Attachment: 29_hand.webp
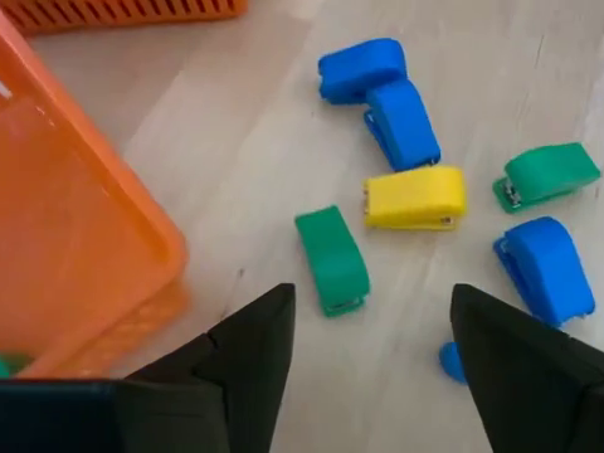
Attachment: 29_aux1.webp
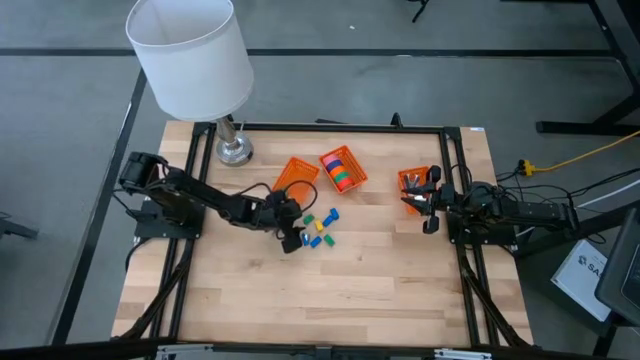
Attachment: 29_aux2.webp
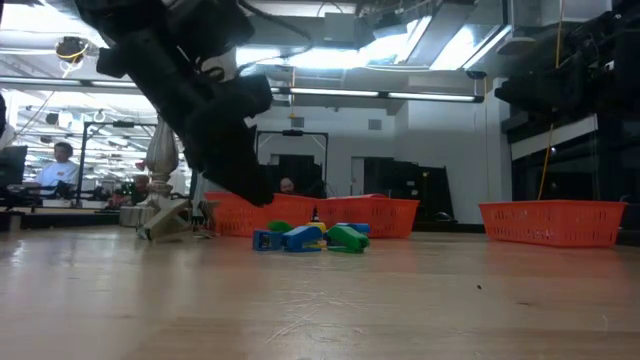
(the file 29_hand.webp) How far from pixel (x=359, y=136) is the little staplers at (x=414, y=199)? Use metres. 0.050
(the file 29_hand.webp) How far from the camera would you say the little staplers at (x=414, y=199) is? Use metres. 0.152
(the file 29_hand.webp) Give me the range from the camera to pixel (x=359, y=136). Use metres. 0.188
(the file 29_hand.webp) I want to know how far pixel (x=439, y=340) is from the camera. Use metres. 0.151
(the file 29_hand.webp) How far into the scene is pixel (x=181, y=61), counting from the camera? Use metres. 0.207
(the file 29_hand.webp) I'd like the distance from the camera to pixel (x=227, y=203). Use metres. 0.176
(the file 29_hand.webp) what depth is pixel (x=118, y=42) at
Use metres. 0.213
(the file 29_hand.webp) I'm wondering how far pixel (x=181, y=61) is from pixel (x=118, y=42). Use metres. 0.035
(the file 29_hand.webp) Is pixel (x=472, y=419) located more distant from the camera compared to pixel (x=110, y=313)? Yes
